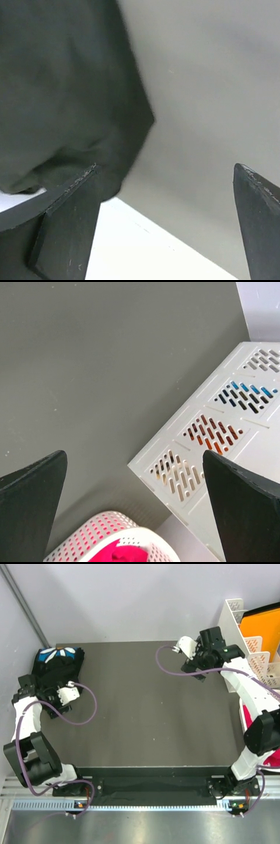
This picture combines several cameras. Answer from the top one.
left or right the black cloth seen at (29,83): Left
axial distance tip to the black cloth seen at (29,83): 7.5 cm
